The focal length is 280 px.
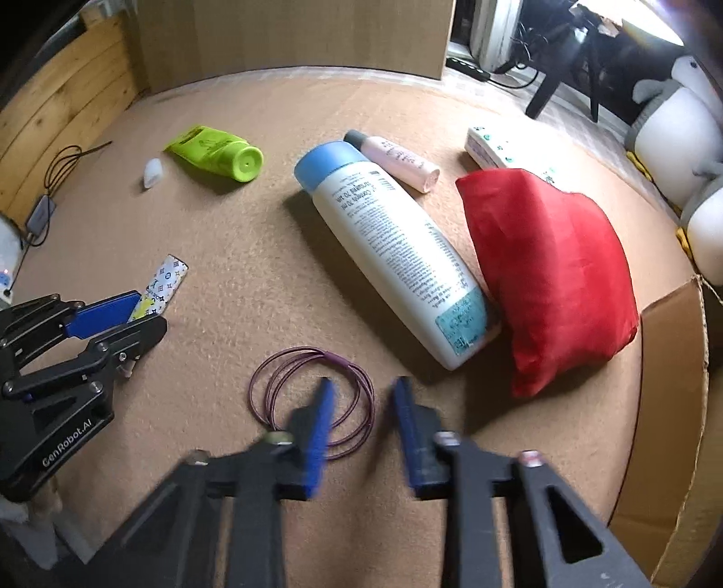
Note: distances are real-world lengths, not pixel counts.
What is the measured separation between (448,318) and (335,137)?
0.551 ft

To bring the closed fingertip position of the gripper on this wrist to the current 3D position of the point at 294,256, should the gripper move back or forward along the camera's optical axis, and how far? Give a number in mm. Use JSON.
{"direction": "forward", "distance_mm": 21}

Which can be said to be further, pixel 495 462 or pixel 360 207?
pixel 360 207

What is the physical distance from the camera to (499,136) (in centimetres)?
14.9

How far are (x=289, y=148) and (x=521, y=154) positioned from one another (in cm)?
17.1

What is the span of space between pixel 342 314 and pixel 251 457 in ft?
0.28

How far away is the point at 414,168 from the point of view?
0.15m

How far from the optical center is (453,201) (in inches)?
6.39

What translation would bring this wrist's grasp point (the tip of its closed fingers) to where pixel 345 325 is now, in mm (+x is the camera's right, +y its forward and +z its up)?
(-9, 7, 31)

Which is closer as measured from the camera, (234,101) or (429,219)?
(429,219)

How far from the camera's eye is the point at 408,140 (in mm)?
184

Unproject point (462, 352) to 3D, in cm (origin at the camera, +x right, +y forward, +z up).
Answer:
(4.3, 11.3, -1.6)

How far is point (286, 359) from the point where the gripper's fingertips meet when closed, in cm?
4.1

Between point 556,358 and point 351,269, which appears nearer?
point 556,358

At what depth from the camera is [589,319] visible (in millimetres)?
88

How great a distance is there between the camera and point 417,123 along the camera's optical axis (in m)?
0.19

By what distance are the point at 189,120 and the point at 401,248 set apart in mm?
315

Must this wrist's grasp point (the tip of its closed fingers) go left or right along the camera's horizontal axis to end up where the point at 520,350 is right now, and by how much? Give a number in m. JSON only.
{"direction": "right", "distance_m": 0.058}

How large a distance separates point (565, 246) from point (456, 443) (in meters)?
0.09

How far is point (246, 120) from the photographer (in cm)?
20.7

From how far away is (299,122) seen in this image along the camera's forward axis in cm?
19.8

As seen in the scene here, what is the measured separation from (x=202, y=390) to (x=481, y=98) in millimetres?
367

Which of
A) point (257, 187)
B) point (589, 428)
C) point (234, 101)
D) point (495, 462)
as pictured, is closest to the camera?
point (495, 462)

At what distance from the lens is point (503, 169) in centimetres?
10.9

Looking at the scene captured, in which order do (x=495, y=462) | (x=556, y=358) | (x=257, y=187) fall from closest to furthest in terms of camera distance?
1. (x=495, y=462)
2. (x=556, y=358)
3. (x=257, y=187)

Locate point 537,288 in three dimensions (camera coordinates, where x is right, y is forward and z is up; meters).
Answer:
(0.067, 0.092, 0.010)

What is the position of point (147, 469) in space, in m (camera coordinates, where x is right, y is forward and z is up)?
(-0.129, 0.109, -0.093)
